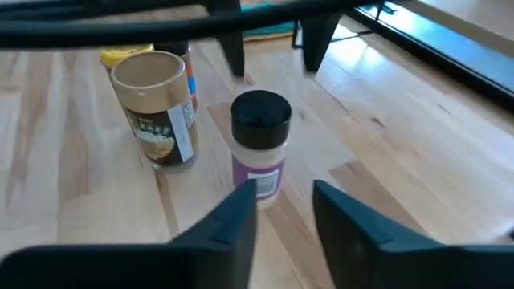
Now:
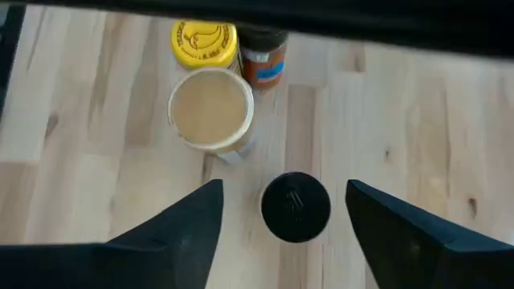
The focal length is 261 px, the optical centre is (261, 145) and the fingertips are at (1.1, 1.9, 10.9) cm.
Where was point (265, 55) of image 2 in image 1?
[178, 60]
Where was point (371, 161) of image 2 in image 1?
[295, 125]
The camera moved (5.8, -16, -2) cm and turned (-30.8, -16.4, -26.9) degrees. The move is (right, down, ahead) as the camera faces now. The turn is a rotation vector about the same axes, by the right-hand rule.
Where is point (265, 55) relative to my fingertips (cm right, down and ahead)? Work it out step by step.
Match in image 1: (178, 60)
Lens distortion: small
With the camera's turn undone = (178, 60) rotated by (30.8, 16.4, 26.9) degrees = (345, -169)
Disparity in y = -169 - 55 = -224 px
Pixels from centre = -169 - 145 = -314 px
Depth = (focal length × move down - pixels from centre × move ahead) / disparity = (261 × (-16) - (-314) × (-2)) / (-224) = (-4176 - 628) / (-224) = -4804 / (-224) = 21.4 cm
Right of the camera = (x - centre x) × depth / focal length = (265 - 261) × 21.4 / 261 = 0.3 cm
Down from the camera = (y - centre y) × depth / focal length = (55 - 145) × 21.4 / 261 = -7.4 cm
Offset = (right, down, depth) - fingertips = (0.3, -7.4, 21.4) - (1.1, 1.9, 10.9) = (-0.8, -9.3, 10.5) cm
Between the fingers? no
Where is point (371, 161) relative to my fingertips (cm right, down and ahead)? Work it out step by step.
Match in image 1: (295, 125)
Lens distortion: small
With the camera's turn undone = (295, 125) rotated by (30.8, 16.4, 26.9) degrees = (438, 3)
Disparity in y = 3 - 161 = -158 px
Pixels from centre = 3 - 145 = -142 px
Depth = (focal length × move down - pixels from centre × move ahead) / disparity = (261 × (-16) - (-142) × (-2)) / (-158) = (-4176 - 284) / (-158) = -4460 / (-158) = 28.2 cm
Right of the camera = (x - centre x) × depth / focal length = (371 - 261) × 28.2 / 261 = 11.9 cm
Down from the camera = (y - centre y) × depth / focal length = (161 - 145) × 28.2 / 261 = 1.7 cm
Offset = (right, down, depth) - fingertips = (11.9, 1.7, 28.2) - (1.1, 1.9, 10.9) = (10.8, -0.2, 17.3) cm
Between the fingers? no
